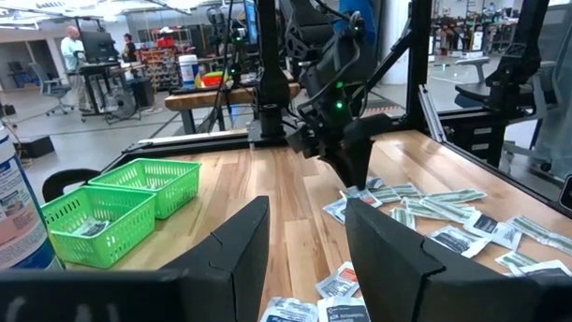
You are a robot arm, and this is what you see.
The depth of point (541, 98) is 208.4cm.
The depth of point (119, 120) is 497.6cm.
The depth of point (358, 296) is 30.0cm.
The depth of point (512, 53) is 75.0cm.
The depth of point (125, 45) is 453.2cm.
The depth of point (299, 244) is 38.8cm.
